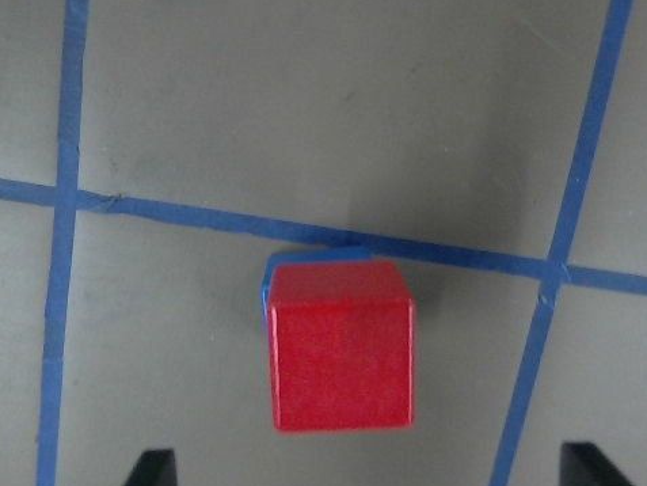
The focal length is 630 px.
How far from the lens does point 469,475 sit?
1.098 ft

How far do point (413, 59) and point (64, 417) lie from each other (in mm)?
245

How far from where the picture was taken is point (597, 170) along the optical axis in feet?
0.972

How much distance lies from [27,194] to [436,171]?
0.190 m

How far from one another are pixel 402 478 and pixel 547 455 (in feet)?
0.252

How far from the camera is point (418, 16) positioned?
0.909ft

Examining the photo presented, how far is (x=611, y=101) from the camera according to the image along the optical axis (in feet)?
0.947

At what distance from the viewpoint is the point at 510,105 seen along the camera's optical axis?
0.288m

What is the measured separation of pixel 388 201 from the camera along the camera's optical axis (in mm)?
297

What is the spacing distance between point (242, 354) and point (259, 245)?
5.7cm

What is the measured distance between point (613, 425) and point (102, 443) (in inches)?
10.41

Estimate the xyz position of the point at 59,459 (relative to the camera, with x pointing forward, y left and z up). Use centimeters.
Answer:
(32.6, 13.7, -11.2)

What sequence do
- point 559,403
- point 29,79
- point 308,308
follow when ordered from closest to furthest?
point 308,308 < point 29,79 < point 559,403

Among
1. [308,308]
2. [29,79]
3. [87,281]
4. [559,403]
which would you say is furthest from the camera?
[559,403]

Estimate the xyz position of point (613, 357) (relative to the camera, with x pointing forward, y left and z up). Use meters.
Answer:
(0.321, -0.146, -0.058)

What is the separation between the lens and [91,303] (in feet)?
1.002

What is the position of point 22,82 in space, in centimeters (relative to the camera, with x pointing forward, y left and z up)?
(27.9, 13.4, 7.2)

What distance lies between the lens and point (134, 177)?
11.45 inches

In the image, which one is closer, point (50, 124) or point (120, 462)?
point (50, 124)

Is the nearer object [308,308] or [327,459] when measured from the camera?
[308,308]

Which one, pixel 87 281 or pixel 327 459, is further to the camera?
pixel 327 459

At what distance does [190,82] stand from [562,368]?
0.751 ft

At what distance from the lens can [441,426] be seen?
0.327 meters
